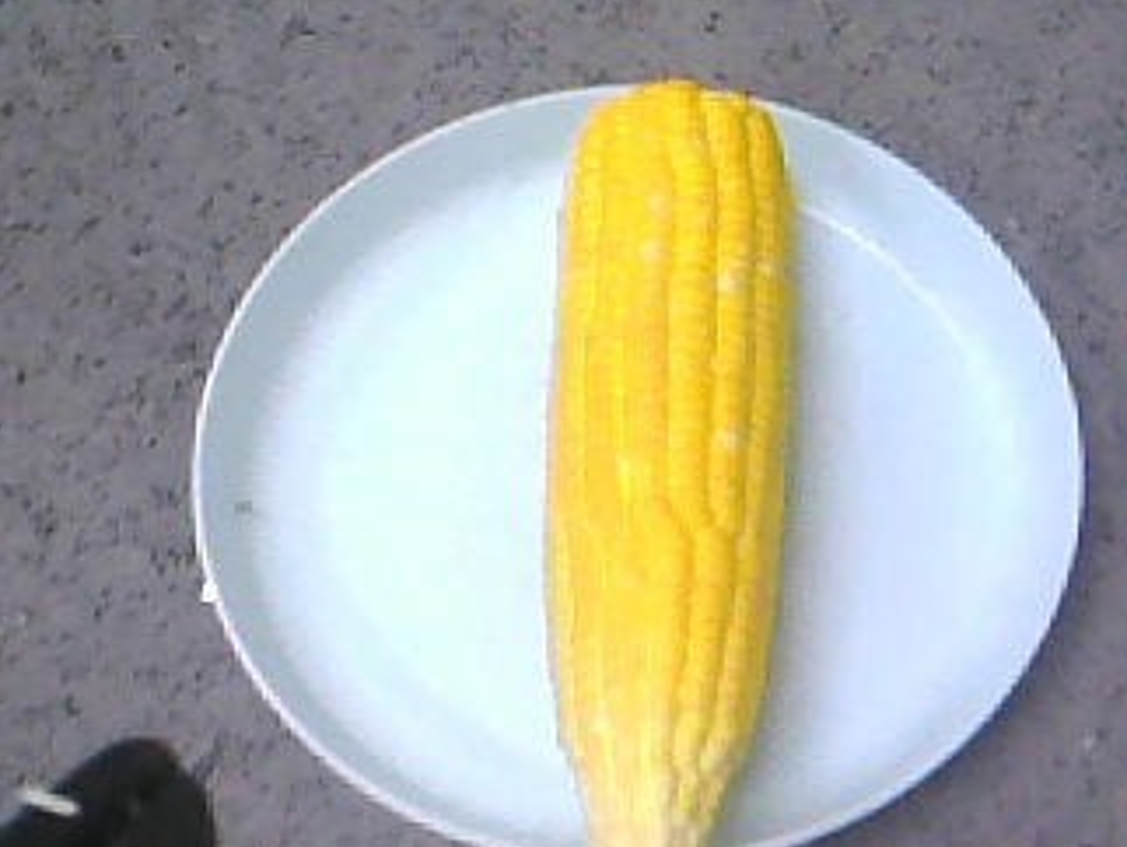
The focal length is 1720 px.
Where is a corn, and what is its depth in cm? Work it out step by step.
Location: (670, 400)
Opposite edges: (546, 504), (781, 515)
Size in the image = sqrt((781 - 546)^2 + (515 - 504)^2) = 235 px
True size: about 4.4 cm
Depth = focal length * true size / size in the image = 1720 * 4.4 / 235 = 32.2 cm
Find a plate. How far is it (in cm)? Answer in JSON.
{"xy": [372, 411], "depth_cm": 37.7}
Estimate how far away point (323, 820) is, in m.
0.34
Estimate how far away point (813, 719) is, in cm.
34.4
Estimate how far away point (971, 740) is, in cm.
35.0
